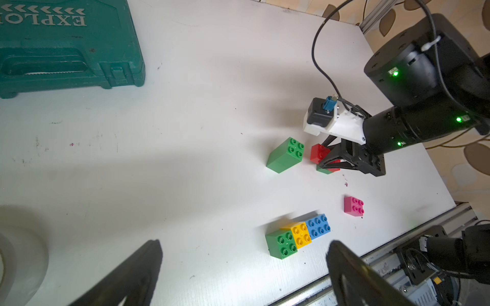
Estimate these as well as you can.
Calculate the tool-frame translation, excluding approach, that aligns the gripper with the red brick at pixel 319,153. Right by 15.9cm, down by 7.6cm
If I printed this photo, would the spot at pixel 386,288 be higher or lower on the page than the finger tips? Lower
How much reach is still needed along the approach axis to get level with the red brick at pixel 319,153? 25.9cm
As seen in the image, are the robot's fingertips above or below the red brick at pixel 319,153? Below
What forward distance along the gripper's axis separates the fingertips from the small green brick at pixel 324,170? 25.6cm
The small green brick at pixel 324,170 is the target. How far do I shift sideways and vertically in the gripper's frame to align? Right by 17.6cm, down by 11.4cm
